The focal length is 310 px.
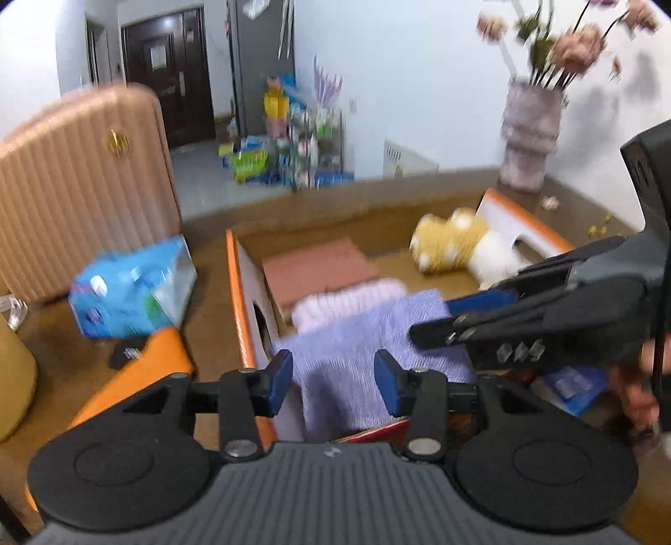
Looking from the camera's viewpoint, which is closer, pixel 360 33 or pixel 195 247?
pixel 195 247

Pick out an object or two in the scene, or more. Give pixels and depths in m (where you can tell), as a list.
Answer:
- blue tissue pack (130, 294): 0.262 m
- cardboard box (248, 294)
- folded pale pink cloth (348, 302): 0.257 m
- purple ribbed cloth (369, 336): 0.224 m
- ribbed pink suitcase (84, 189): 0.267 m
- folded salmon cloth (319, 268): 0.310 m

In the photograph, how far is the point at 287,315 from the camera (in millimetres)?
280

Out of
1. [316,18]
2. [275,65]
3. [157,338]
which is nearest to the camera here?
[157,338]

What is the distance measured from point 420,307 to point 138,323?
267mm

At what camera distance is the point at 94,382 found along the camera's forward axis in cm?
23.2

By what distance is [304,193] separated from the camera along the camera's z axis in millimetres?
535

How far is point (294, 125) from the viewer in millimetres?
2010

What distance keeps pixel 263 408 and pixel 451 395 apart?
6.2 centimetres

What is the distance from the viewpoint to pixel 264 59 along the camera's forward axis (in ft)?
7.372

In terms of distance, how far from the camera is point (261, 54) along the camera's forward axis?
2.200 m

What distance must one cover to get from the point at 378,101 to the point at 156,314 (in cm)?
154.3

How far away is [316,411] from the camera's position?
186 millimetres

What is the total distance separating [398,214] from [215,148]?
3.957 m

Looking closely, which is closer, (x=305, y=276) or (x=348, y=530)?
(x=348, y=530)

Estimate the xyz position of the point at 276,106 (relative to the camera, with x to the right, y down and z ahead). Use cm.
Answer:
(-47.6, -140.3, 223.2)

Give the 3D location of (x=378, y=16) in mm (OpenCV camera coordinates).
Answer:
(216, -1292, 1124)

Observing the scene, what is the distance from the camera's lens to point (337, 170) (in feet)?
6.725
